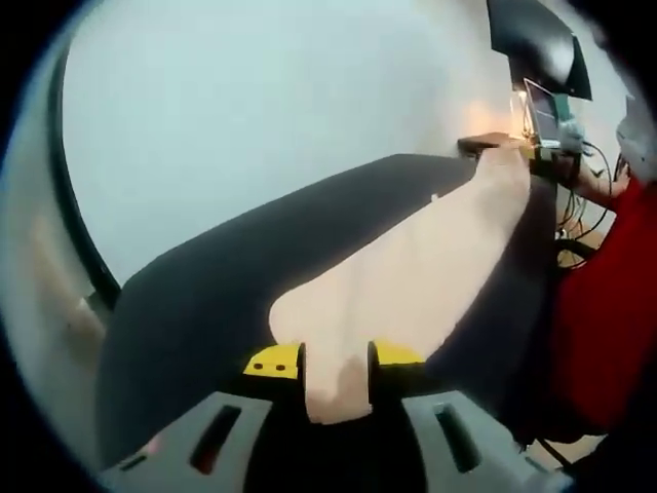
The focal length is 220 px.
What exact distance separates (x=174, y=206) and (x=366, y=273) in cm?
56.8

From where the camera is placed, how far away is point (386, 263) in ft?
0.863

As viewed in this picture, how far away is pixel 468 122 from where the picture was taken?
1222 mm

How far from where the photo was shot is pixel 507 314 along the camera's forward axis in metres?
0.153

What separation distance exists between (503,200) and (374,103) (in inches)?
26.88

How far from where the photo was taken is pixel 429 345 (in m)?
0.156

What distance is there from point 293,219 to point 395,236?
24.3 centimetres

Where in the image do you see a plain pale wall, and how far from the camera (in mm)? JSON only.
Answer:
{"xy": [288, 103], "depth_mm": 576}

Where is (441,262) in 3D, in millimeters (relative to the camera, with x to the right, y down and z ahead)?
(130, 19, 239)

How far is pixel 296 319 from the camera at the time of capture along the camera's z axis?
21.8cm

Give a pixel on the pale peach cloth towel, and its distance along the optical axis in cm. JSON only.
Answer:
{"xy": [411, 277], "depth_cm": 23.1}

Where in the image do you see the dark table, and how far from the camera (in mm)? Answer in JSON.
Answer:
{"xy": [205, 298], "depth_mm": 284}

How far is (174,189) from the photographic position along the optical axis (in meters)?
0.473

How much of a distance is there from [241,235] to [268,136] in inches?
13.46

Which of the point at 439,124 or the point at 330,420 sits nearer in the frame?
the point at 330,420

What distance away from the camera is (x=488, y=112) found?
4.521 feet

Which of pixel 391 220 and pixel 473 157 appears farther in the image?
pixel 473 157

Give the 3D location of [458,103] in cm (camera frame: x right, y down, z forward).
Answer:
(85.7, -99.2, 107.2)

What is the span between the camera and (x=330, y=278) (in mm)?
264

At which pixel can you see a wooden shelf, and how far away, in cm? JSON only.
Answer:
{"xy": [484, 142], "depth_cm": 105.0}

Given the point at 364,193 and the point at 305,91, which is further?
the point at 305,91
